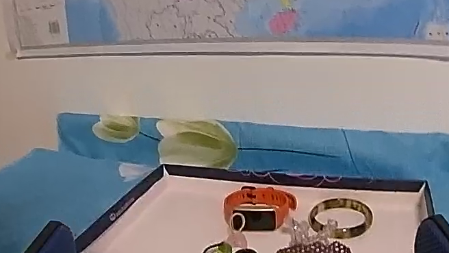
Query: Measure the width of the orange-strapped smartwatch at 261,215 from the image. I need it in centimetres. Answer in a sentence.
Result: Width-wise, the orange-strapped smartwatch at 261,215 comes in at 7.1 cm.
